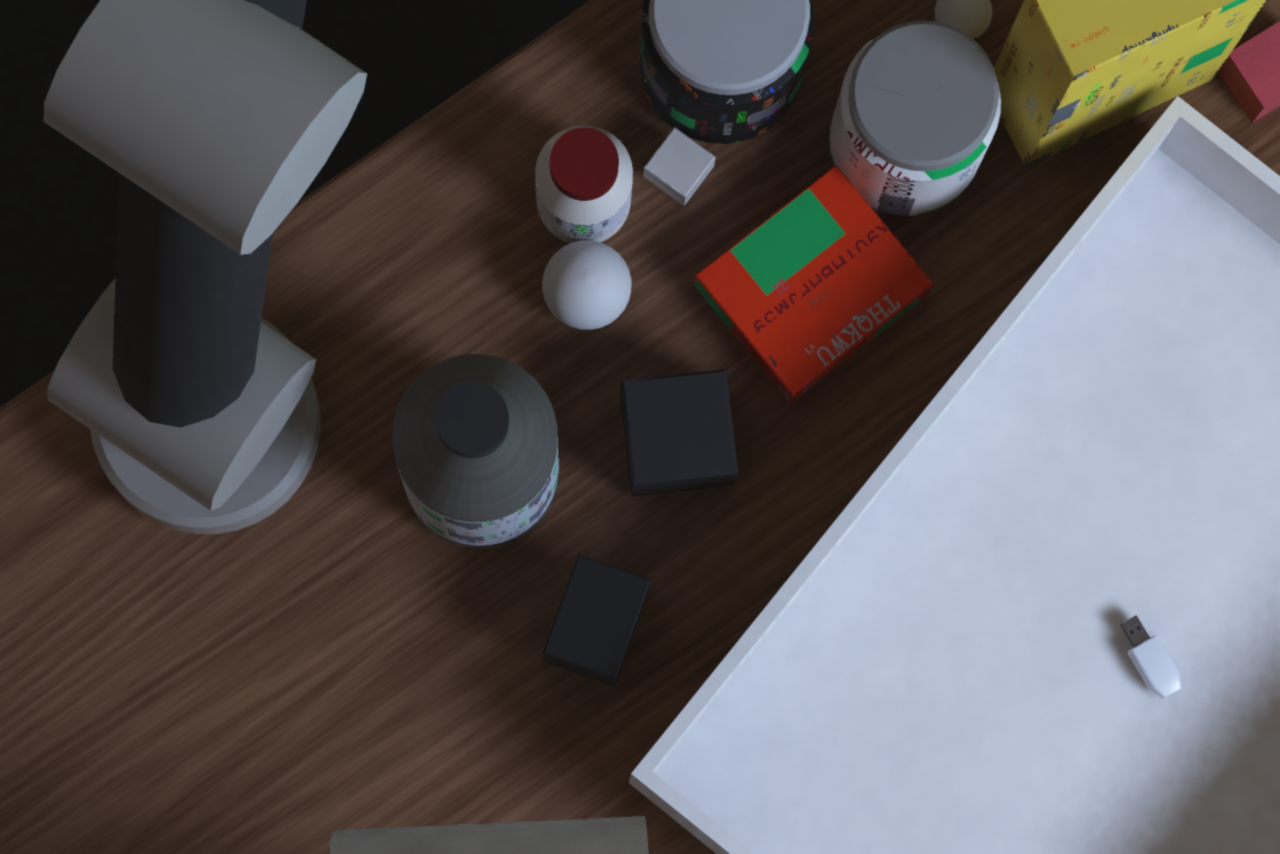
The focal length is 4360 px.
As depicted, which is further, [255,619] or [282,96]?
[255,619]

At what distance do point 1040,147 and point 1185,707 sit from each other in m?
0.257

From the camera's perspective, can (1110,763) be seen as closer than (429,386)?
No

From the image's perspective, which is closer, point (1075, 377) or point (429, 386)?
point (429, 386)

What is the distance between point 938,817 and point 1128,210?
0.943 feet

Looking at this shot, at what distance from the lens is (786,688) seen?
1940mm

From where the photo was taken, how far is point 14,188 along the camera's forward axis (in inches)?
103.62

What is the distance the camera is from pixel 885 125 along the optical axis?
6.123 ft

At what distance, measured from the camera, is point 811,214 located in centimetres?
194.5

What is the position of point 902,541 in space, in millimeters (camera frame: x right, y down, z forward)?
(117, 51, 1950)

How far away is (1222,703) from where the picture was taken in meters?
1.942

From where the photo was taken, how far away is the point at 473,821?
193.3cm

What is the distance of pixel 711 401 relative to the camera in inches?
75.31

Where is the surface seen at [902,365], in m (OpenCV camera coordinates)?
(0.118, -0.028, 1.963)

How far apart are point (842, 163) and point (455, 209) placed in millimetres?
177

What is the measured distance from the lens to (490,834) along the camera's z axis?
1.498 metres

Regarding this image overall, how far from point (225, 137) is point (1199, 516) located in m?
0.635
